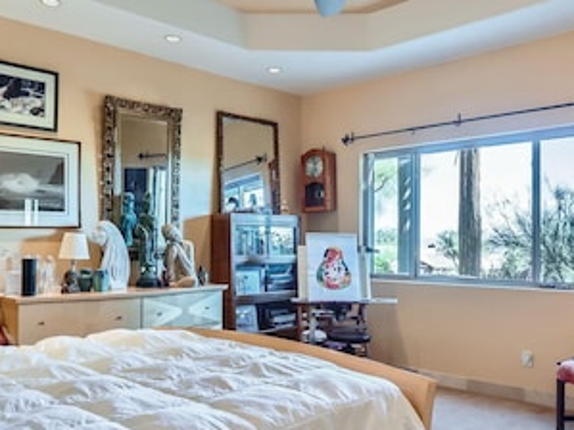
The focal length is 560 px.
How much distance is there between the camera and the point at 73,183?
4.26 m

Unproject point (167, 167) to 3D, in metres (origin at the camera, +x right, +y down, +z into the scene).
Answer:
(-1.01, -0.39, 4.85)

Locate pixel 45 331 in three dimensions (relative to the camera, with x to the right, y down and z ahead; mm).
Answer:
(-1534, 745, 3537)

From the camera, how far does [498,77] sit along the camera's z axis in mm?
4653

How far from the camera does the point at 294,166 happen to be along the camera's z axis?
6.00m

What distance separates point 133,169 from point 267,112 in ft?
5.51

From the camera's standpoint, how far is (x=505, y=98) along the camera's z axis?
459 centimetres

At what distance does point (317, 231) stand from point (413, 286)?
1.28 metres

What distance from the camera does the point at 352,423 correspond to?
1881mm

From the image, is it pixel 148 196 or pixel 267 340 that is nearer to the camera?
pixel 267 340

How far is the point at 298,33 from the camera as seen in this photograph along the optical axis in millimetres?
4617

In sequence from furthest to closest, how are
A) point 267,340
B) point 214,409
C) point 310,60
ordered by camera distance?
point 310,60, point 267,340, point 214,409

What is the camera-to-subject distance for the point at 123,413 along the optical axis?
1607 mm

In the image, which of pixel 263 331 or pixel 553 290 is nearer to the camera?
pixel 553 290

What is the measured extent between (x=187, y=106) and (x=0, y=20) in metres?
1.57

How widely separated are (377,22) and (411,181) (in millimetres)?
1493

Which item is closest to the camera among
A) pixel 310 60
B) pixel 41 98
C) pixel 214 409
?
pixel 214 409

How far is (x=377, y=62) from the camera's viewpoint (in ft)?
16.2

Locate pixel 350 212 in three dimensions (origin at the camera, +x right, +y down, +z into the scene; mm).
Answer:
(643, -15, 5690)

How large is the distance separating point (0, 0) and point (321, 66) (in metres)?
2.51

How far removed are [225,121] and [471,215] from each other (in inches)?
93.8

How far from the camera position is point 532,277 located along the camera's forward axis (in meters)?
4.47

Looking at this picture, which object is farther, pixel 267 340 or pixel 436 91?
pixel 436 91
